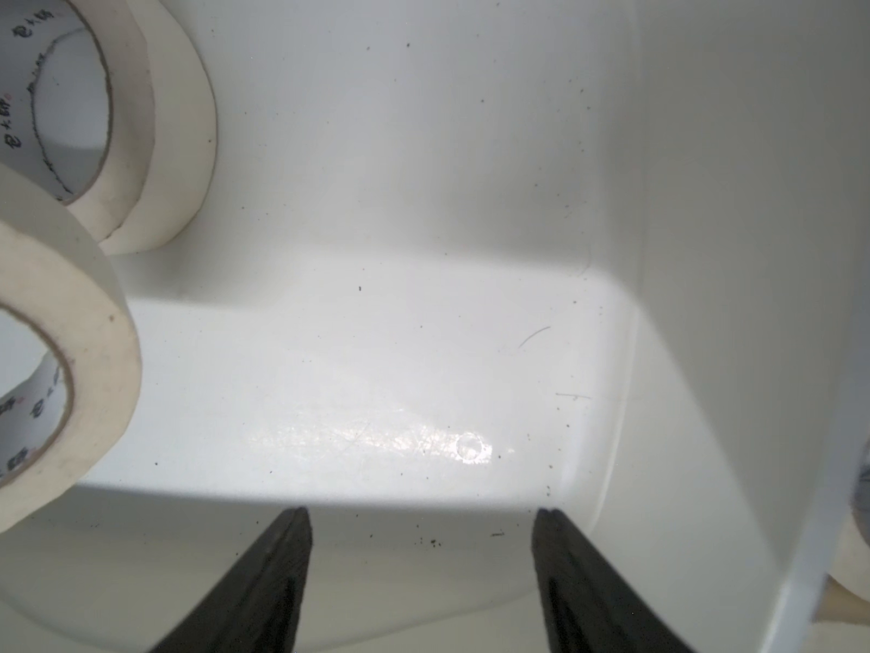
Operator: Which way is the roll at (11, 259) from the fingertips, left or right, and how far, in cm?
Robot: Left: 8.6 cm
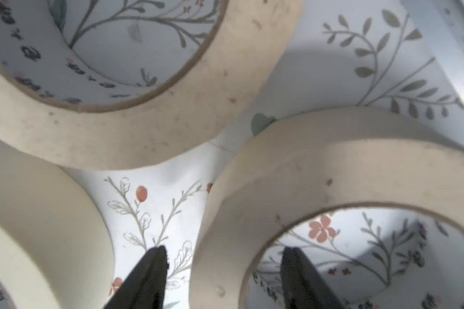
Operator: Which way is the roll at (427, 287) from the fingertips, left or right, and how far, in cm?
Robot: Right: 8.3 cm
